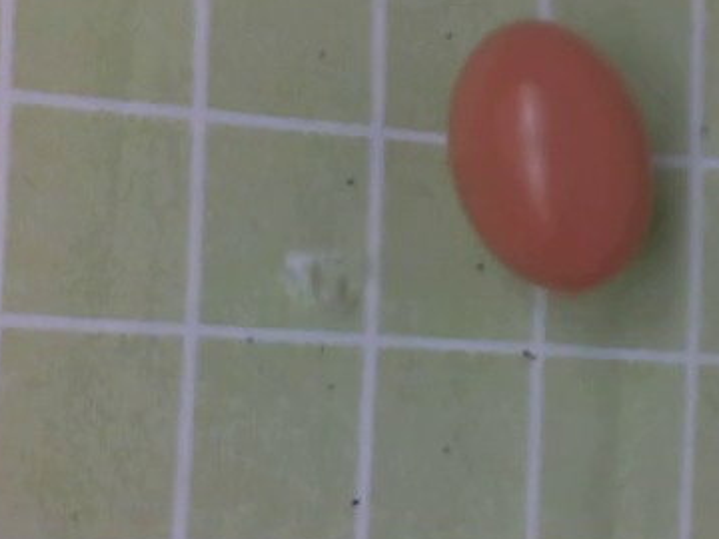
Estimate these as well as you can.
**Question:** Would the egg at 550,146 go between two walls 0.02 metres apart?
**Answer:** Nope.

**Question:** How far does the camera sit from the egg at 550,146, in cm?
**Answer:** Around 25.0 centimetres.

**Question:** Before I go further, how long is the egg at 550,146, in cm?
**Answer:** Around 5.9 centimetres.

